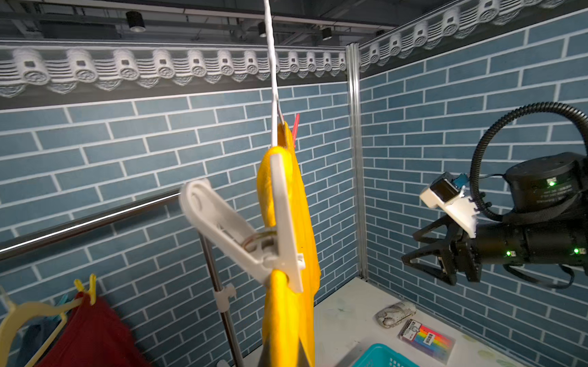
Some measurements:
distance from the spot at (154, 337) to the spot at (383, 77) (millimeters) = 1052
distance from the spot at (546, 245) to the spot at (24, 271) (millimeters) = 881
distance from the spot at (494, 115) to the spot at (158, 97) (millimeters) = 865
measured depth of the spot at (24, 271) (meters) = 0.430
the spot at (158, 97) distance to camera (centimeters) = 56.1
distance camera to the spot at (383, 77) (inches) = 33.9
